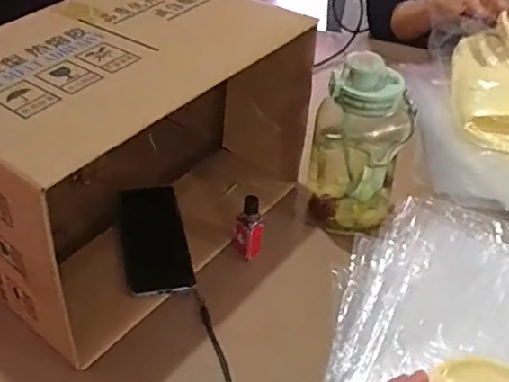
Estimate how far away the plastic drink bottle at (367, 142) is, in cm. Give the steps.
Edges: (380, 56), (331, 230)
Real span ≈ 21.6 cm
Span in pixels = √((380 - 331)² + (230 - 56)²) = 181 px
Focal length ≈ 560 px
Distance = focal length · real span / span in pixels = 560 · 21.6 / 181 = 66.8 cm
